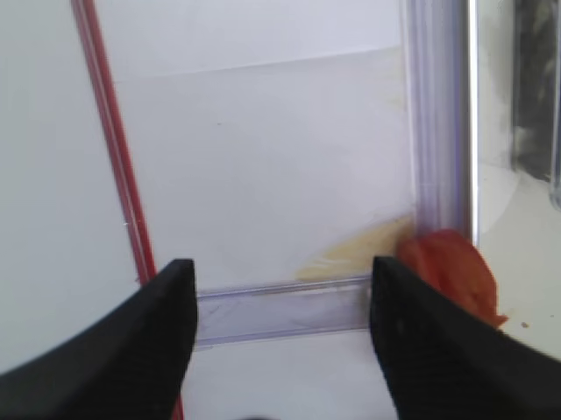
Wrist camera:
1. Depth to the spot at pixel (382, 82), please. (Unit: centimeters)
roughly 22.6cm
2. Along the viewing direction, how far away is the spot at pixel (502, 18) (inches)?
roughly 8.5in
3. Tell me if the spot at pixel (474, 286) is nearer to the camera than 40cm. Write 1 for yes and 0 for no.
1
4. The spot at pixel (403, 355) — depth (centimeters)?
roughly 9.2cm
